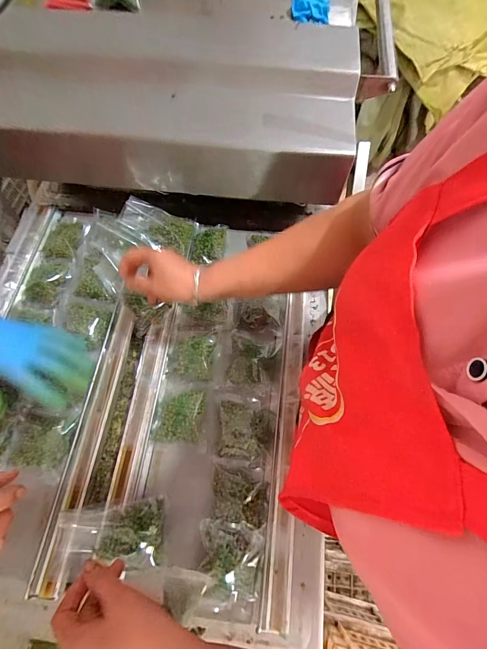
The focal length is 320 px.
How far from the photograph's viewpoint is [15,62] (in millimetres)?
524

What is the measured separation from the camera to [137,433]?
46.8 cm

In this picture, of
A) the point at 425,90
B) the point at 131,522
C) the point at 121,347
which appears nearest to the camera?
the point at 131,522

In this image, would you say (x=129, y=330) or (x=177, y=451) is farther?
(x=129, y=330)

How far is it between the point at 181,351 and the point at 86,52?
510 mm

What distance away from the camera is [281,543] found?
404 millimetres

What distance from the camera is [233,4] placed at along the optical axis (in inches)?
26.02

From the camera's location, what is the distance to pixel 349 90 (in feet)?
1.637

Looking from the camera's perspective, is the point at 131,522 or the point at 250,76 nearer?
the point at 131,522

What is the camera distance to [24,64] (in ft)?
1.726

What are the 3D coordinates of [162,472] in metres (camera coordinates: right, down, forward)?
(-0.116, 0.211, 0.455)

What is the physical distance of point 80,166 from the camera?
537mm

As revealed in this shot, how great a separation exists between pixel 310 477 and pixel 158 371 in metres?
0.318

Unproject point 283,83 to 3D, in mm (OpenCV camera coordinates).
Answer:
(63, -377, 500)

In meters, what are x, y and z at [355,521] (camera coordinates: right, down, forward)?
(0.068, 0.120, 0.194)

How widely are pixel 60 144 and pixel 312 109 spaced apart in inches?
15.62

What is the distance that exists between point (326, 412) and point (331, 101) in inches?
19.52

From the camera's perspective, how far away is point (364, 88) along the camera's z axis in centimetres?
50.8

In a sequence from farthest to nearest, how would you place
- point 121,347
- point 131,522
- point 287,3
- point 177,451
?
point 287,3, point 121,347, point 177,451, point 131,522

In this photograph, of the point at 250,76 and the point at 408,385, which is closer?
the point at 408,385

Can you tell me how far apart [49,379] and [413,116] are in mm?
1955

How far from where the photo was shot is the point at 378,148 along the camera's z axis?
5.338 feet

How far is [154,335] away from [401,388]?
0.401 meters
